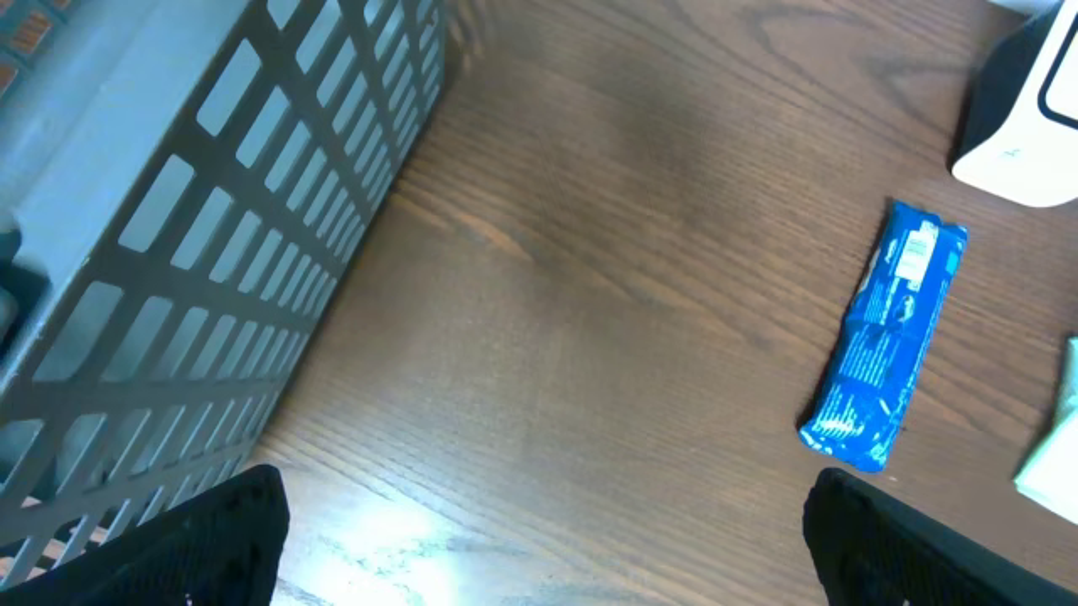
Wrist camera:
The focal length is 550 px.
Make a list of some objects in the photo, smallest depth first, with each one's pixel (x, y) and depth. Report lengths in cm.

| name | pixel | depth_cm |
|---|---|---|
| gray plastic basket | [191, 186] | 14.5 |
| blue snack packet | [890, 322] | 37.2 |
| white and black device | [1018, 143] | 37.4 |

